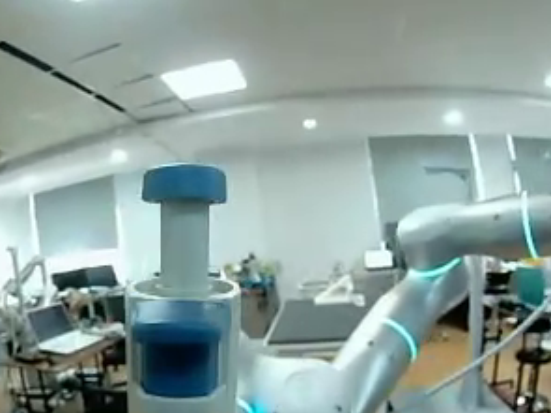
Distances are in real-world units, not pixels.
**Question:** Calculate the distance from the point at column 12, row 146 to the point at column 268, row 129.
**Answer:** 288.2cm

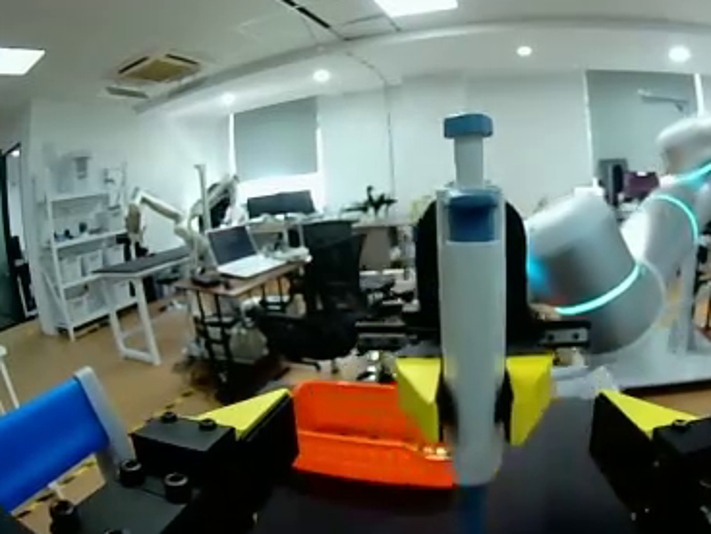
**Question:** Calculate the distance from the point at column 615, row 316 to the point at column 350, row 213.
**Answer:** 449.0cm

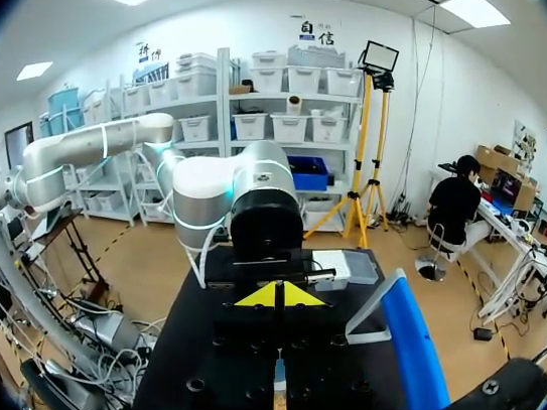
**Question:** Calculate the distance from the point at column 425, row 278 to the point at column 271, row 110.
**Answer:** 223.4cm

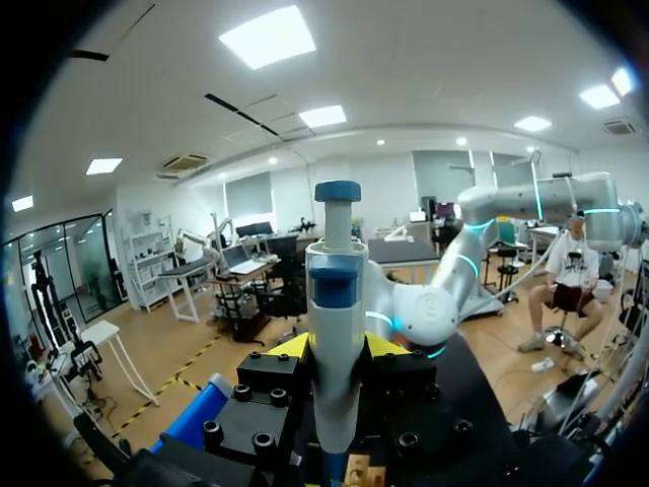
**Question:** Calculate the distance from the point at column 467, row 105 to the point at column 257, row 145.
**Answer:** 360.2cm

